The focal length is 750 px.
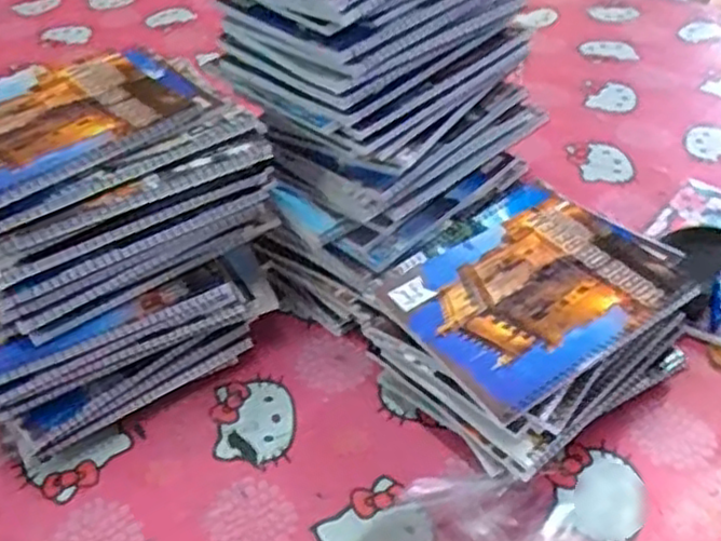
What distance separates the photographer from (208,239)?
1.911 ft

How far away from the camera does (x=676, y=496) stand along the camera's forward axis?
0.56 m

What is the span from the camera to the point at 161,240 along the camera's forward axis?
21.49 inches

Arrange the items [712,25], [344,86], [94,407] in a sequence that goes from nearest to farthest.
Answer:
[344,86]
[94,407]
[712,25]

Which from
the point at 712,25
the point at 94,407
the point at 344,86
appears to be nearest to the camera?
the point at 344,86

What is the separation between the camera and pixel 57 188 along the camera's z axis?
0.50 metres

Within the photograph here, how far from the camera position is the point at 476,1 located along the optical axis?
574 millimetres

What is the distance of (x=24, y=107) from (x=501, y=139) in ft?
1.25

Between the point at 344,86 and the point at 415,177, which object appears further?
the point at 415,177

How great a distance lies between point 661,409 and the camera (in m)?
0.61

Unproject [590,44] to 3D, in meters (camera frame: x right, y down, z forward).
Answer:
(0.336, -0.329, 1.100)

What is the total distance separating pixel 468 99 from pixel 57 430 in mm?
416

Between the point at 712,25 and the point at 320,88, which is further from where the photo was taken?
the point at 712,25

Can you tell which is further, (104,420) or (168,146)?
(104,420)

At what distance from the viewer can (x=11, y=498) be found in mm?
592

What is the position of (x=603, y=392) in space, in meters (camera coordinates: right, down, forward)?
(0.181, 0.091, 0.556)

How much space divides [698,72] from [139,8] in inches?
33.99

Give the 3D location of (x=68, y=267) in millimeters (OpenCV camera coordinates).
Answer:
(-198, -2, 518)

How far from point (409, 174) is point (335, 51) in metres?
0.12

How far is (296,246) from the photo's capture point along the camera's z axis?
0.63 metres

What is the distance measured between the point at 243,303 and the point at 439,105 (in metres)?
0.23

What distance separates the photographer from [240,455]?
60.3 centimetres

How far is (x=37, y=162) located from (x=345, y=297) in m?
0.27
